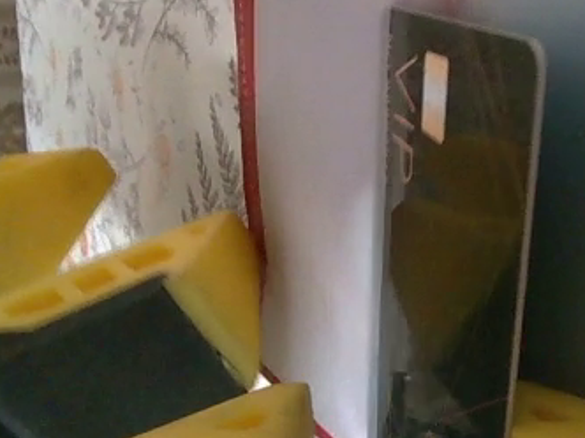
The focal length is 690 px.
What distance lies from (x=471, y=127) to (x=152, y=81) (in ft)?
0.619

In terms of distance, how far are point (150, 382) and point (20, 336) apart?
26mm

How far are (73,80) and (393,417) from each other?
12.09 inches

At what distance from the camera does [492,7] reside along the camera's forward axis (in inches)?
3.59

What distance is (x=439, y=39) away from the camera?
0.086 m

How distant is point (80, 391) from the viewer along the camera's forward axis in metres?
0.134

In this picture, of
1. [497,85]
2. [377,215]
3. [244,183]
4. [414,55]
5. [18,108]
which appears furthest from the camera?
[18,108]

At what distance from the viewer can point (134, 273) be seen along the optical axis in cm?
14.7

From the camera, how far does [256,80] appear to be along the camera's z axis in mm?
166

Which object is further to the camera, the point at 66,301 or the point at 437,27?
the point at 66,301

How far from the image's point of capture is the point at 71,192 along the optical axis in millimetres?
247

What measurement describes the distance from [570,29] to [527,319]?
4.0 centimetres

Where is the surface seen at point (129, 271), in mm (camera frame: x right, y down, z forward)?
(-33, 10, 149)

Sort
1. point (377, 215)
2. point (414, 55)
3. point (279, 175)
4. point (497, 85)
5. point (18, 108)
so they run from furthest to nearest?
point (18, 108), point (279, 175), point (377, 215), point (414, 55), point (497, 85)

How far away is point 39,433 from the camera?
0.434ft

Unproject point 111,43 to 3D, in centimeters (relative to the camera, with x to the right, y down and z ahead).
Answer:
(-7.4, -7.4, 29.2)

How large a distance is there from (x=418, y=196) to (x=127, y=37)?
203mm

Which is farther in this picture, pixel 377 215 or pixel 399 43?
pixel 377 215

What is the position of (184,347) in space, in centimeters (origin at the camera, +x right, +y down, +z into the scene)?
(-2.1, 2.5, 14.4)

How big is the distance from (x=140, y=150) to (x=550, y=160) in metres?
0.214

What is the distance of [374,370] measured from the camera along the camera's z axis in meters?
0.134

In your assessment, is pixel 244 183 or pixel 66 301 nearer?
pixel 66 301

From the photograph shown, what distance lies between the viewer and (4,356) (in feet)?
0.415
